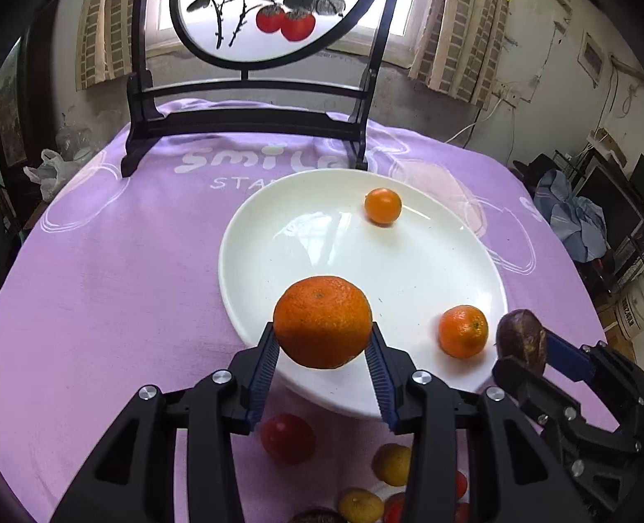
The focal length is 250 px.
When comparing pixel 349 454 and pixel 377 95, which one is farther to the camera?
pixel 377 95

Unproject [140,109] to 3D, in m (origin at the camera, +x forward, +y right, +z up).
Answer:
(0.259, -0.274, 0.233)

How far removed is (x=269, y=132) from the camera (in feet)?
1.086

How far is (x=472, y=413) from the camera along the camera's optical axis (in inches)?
2.34

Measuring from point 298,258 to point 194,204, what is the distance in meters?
0.130

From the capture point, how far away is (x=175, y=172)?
0.902 ft

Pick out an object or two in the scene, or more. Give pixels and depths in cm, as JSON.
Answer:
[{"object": "white plate", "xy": [259, 227], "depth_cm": 21.7}, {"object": "purple cloth", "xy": [119, 264], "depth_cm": 18.0}, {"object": "small orange fruit", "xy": [383, 206], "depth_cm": 24.8}, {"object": "big orange mandarin", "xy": [323, 321], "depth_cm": 9.3}]

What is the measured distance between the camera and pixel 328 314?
9.4cm

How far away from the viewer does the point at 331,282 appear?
108 millimetres

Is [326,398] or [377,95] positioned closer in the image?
[326,398]

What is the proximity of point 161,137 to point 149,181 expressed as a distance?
15.5cm

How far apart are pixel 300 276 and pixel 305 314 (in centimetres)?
11.2

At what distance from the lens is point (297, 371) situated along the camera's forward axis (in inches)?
5.38

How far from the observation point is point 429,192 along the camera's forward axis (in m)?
0.327

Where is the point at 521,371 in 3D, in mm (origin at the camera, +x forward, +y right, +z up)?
(81, 91, -49)

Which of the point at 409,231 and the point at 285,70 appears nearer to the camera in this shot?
the point at 409,231

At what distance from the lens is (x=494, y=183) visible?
1.300 feet

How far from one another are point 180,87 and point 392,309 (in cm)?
38.8
